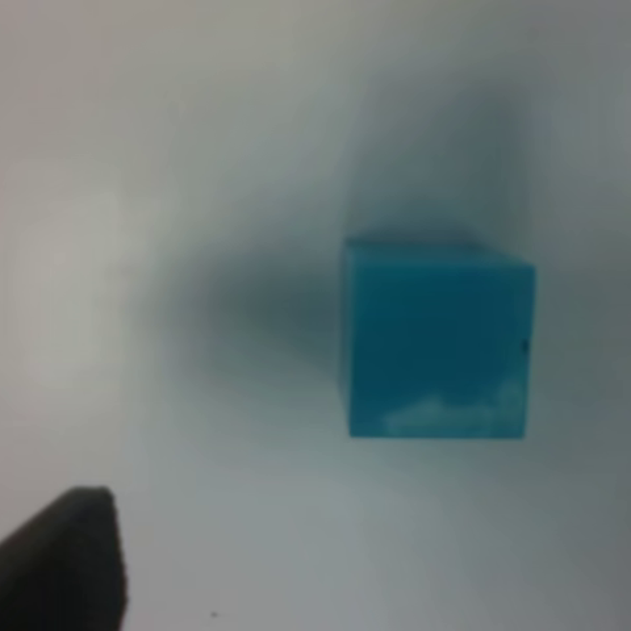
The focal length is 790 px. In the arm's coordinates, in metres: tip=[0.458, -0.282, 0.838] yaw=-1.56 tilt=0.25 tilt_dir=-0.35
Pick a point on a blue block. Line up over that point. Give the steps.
Blue block: at (438, 316)
Going straight down, the gripper lands at: (361, 425)
Gap right in the image: about 0.016 m
Gap up in the image: about 0.023 m
Image right, in the arm's axes = (cos(yaw), sin(yaw)) = (cos(-1.56), sin(-1.56)) = (0.011, -1.000)
Image up, in the arm's axes = (-sin(yaw), cos(yaw)) = (1.000, 0.011)
Move = gap right * image right + gap up * image up = 0.016 * (0.011, -1.000) + 0.023 * (1.000, 0.011) = (0.023, -0.016) m
New position = tip + move = (0.458, -0.282) + (0.023, -0.016) = (0.481, -0.298) m
Length of the move = sqrt(0.023^2 + (-0.016)^2) = 0.028 m
Lined up already (within 0.02 m)? 0.028 >= 0.02, so no
